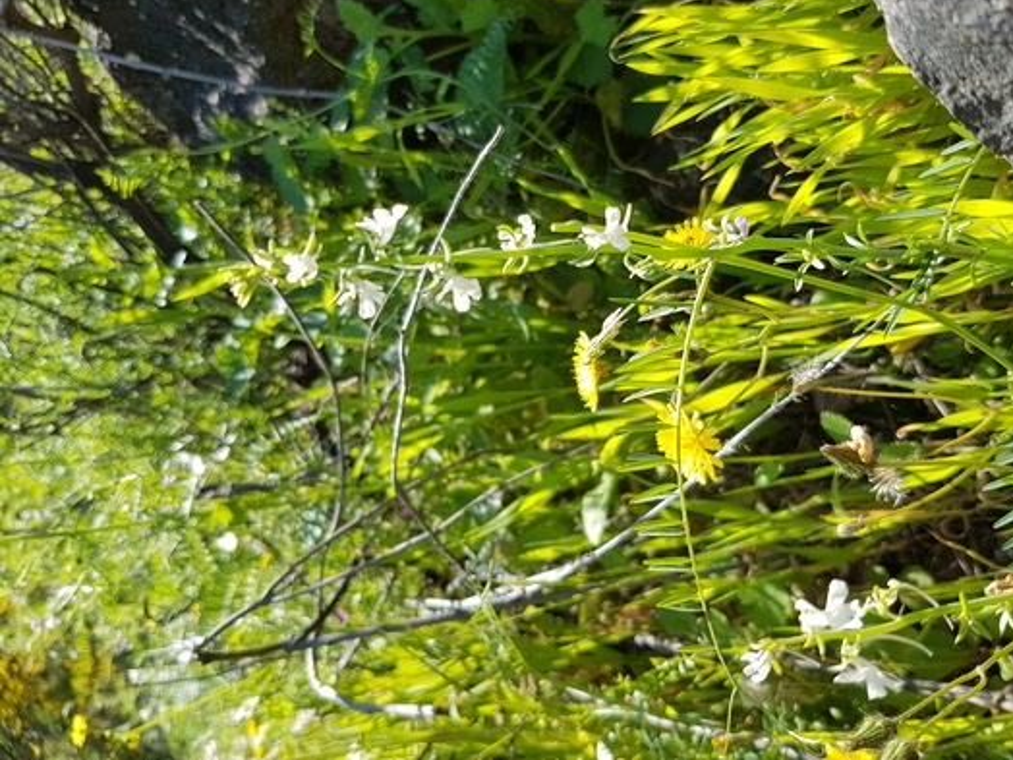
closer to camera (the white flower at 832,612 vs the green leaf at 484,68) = white flower
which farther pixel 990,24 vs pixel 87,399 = pixel 87,399
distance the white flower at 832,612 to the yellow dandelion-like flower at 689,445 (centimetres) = 7
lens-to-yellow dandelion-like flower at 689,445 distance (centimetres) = 48
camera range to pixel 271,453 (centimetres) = 76
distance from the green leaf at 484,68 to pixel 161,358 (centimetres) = 27
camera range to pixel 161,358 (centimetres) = 78
